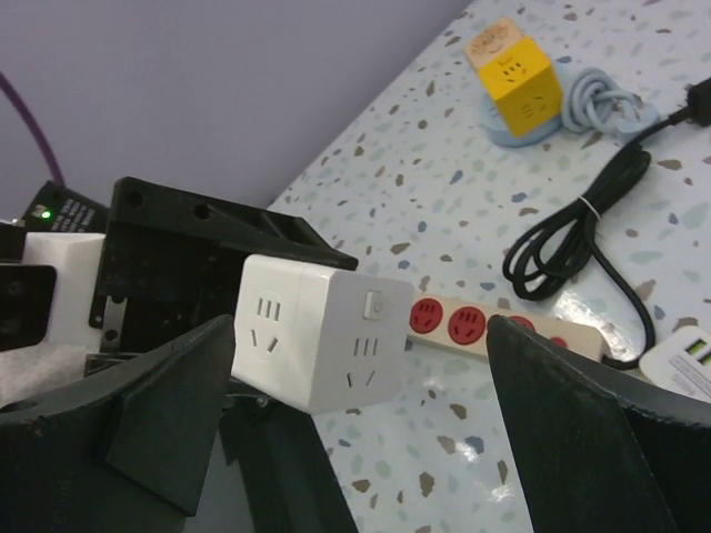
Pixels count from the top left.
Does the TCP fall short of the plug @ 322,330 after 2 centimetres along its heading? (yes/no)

No

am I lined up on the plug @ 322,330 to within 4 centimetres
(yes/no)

Yes

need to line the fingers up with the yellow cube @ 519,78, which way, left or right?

right

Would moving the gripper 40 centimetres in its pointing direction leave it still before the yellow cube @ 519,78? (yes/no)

No

